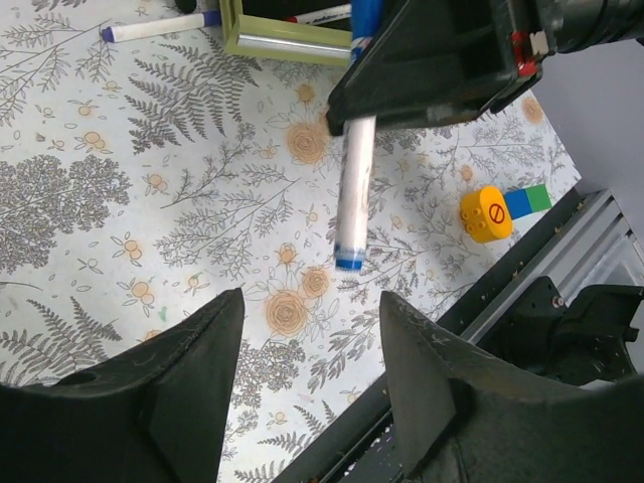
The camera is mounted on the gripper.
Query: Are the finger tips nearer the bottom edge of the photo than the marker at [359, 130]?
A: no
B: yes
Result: B
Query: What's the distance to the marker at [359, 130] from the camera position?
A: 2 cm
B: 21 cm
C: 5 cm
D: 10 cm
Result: B
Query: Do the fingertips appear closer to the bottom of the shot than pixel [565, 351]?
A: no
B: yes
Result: A
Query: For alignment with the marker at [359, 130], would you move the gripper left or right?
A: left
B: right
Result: B
